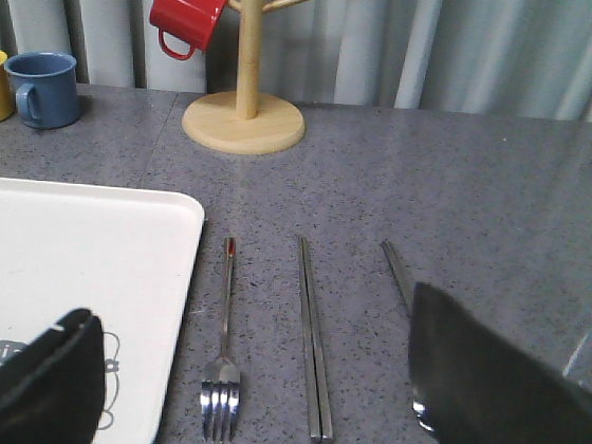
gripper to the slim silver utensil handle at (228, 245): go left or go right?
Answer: The answer is left.
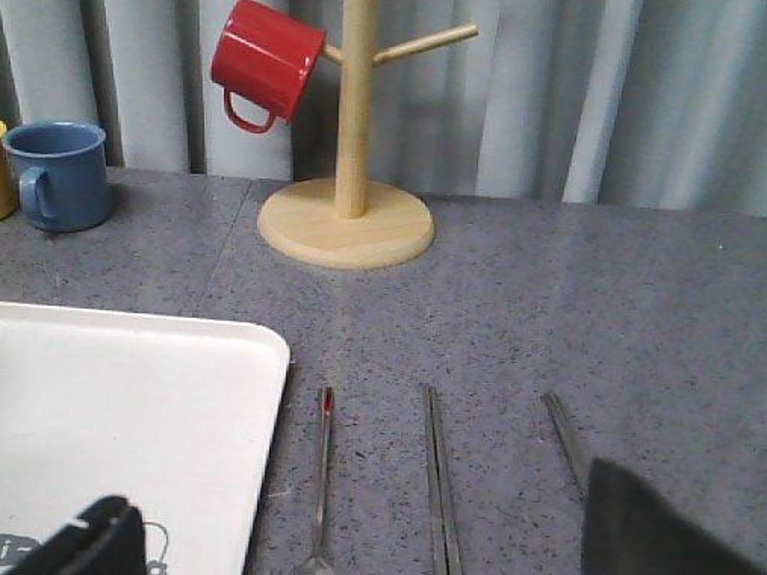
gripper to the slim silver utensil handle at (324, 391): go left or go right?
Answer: The answer is left.
